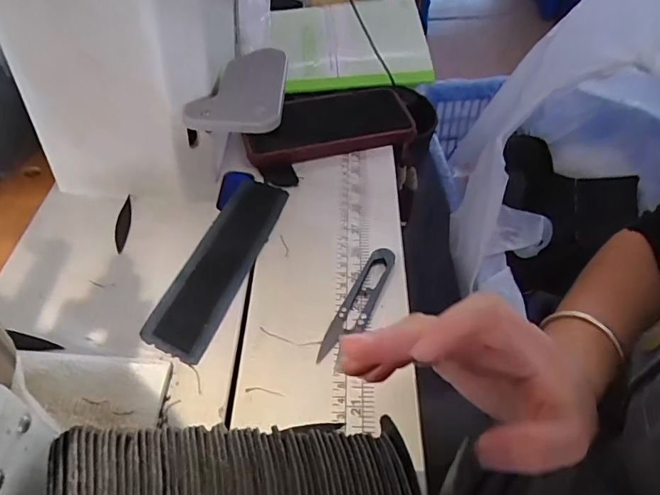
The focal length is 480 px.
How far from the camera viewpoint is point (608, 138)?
0.831 metres

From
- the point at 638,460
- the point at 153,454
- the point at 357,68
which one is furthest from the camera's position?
the point at 357,68

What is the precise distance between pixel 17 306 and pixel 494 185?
1.615 feet

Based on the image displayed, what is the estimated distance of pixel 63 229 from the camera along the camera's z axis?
0.376 meters

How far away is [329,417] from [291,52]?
38.8cm

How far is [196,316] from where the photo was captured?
338mm

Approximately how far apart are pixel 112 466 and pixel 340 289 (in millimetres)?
210

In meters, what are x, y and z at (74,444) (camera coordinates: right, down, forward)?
(-0.095, 0.073, 0.178)

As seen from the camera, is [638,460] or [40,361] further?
[40,361]

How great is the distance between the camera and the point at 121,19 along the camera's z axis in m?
0.294

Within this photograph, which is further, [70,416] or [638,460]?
[70,416]

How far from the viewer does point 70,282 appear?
0.346 m

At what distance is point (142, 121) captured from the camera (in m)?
0.353

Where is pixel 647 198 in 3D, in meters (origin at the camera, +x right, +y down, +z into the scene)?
(0.508, -0.078, 0.767)

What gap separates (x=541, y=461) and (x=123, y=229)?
12.96 inches

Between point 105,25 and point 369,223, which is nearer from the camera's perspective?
point 105,25

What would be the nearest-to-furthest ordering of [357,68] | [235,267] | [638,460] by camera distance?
[638,460]
[235,267]
[357,68]

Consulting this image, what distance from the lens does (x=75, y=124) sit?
35.4 cm

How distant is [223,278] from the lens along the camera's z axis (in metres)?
0.366

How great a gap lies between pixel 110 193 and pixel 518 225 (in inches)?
18.23

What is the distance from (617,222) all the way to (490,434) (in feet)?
2.270

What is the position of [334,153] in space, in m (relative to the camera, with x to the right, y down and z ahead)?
(0.005, -0.090, 0.455)

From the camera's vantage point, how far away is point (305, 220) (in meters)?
0.404
